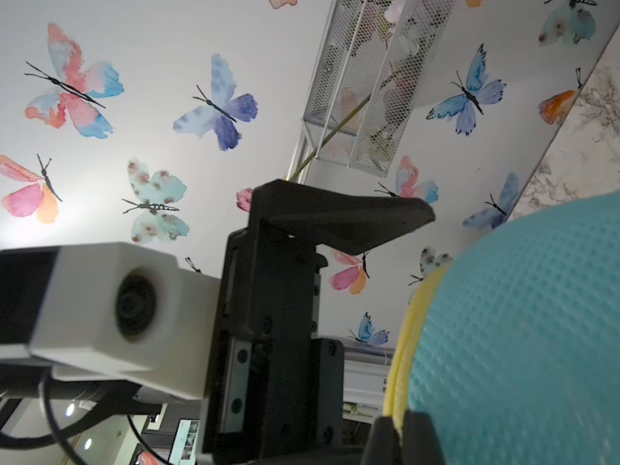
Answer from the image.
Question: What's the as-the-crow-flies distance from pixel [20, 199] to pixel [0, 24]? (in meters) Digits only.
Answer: 0.25

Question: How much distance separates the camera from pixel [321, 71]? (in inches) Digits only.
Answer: 21

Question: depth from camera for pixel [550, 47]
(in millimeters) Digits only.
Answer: 557

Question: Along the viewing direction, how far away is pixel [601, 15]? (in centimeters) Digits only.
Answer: 52

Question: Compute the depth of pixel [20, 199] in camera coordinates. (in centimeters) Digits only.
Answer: 75

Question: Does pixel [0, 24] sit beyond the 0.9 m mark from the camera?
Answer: No.

